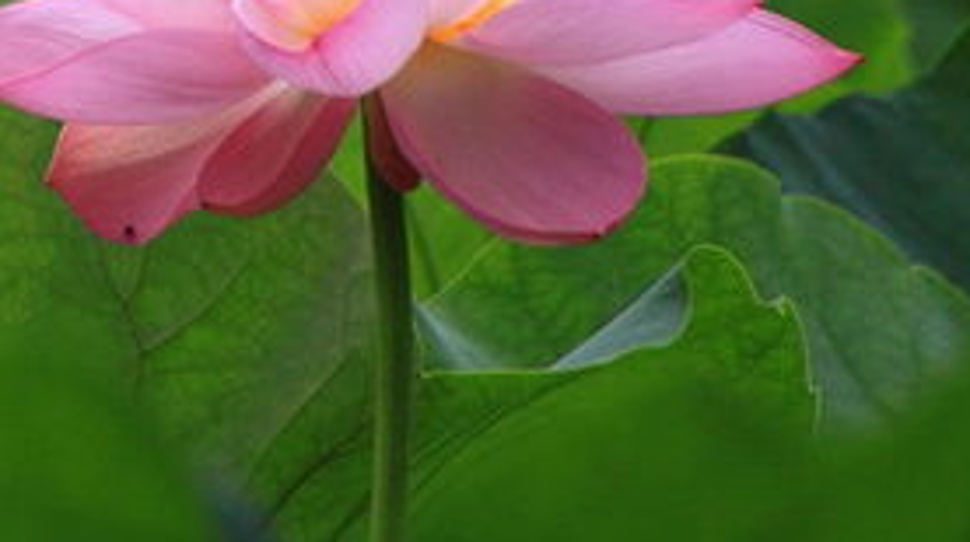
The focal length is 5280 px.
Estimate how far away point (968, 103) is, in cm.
148.6
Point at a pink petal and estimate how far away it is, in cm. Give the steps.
Pixel: (719, 71)
Endpoints: (586, 89), (859, 54)
Apparent size = √((859 − 586)² + (89 − 54)²) = 275 px
True size ≈ 6.4 cm
Depth = focal length × true size ÷ apparent size = 5280 × 6.4 ÷ 275 = 122.9 cm
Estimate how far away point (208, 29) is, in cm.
122.8
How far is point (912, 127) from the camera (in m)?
1.488
